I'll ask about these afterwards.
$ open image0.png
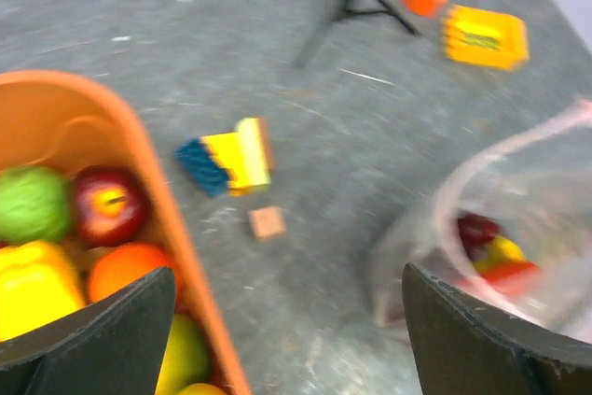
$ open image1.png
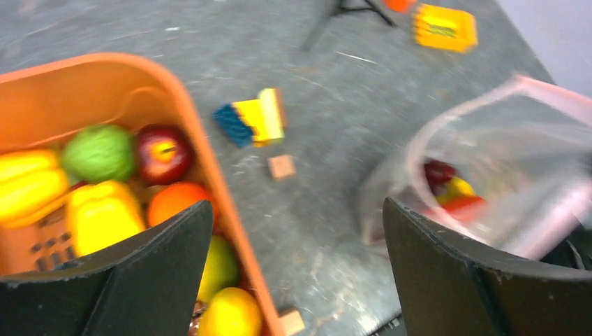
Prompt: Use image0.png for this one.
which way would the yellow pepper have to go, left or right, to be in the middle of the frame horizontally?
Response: right

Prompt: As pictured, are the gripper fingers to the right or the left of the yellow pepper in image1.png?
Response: right

